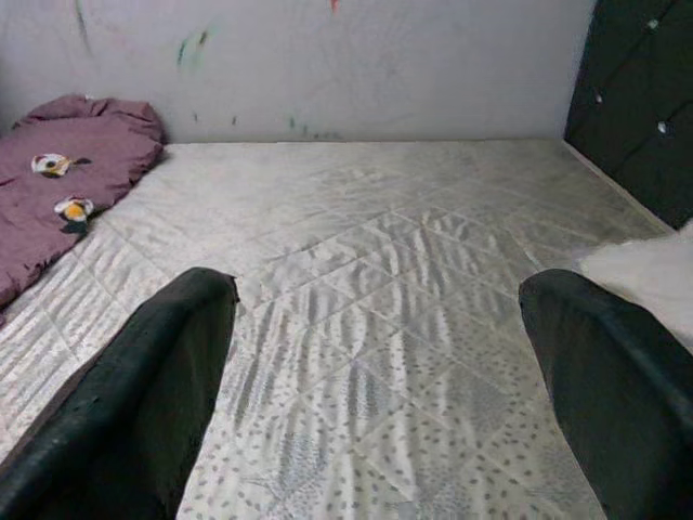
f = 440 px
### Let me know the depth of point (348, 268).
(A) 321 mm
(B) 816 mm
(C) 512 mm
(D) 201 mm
B

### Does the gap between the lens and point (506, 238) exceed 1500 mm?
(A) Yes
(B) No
B

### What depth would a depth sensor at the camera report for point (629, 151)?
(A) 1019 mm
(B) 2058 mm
A

